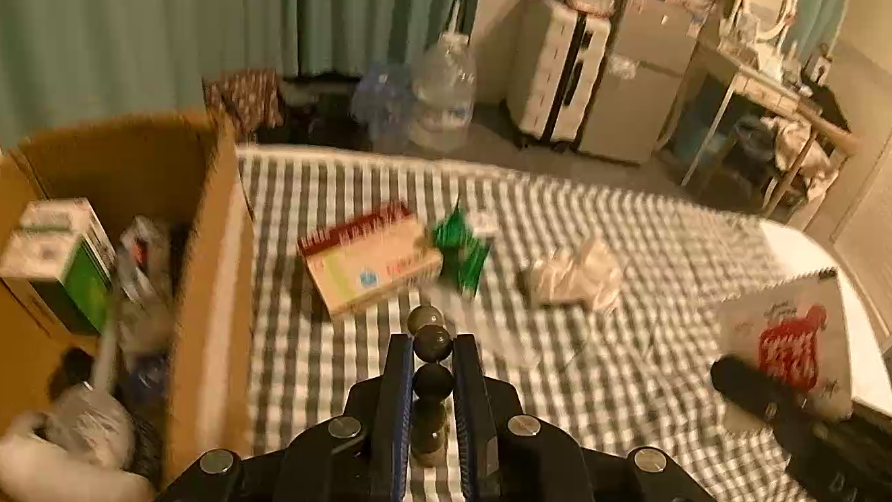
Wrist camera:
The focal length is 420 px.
Query: What is the 3D position of the green packet relative to the camera, given as x, y, z in cm with axes x right, y down, z forward?
Result: [2.9, 0.6, 36.3]
